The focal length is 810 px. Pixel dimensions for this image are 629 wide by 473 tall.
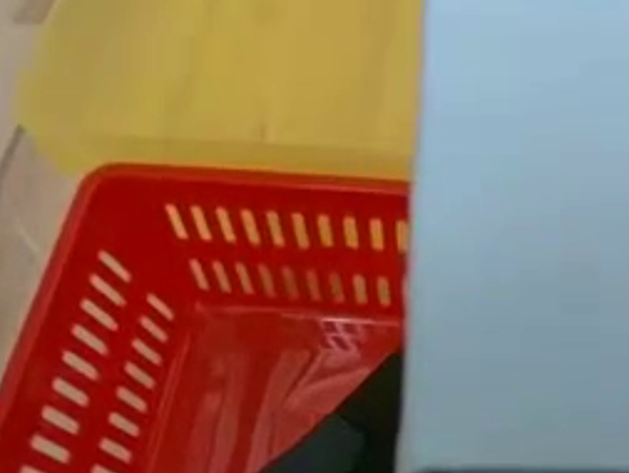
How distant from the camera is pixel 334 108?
29.3cm

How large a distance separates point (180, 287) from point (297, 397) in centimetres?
4.6

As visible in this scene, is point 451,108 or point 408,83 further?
point 408,83

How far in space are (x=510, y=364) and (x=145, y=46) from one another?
0.29m

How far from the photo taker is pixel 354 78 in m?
0.30

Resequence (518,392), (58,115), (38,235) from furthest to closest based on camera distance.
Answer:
(38,235) → (58,115) → (518,392)

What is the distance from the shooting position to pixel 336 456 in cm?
6.8

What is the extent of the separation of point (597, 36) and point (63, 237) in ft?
0.56

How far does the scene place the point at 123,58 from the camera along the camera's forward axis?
310 millimetres

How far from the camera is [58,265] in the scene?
0.674ft

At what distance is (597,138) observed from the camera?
0.06 m

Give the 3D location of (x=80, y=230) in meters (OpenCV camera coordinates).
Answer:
(-0.056, -0.002, 0.210)

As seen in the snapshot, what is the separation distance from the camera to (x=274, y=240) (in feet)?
0.73

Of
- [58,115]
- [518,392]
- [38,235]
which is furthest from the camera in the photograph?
[38,235]

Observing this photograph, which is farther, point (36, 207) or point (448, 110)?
point (36, 207)

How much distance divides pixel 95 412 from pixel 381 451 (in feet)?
0.53

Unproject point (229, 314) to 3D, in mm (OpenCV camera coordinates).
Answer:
(-24, 24, 252)

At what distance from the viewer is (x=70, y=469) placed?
0.686 ft

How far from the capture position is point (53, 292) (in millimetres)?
202

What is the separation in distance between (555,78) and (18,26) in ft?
1.06

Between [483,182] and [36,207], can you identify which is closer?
[483,182]

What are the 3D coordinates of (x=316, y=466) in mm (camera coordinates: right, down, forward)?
(1, 19, 67)
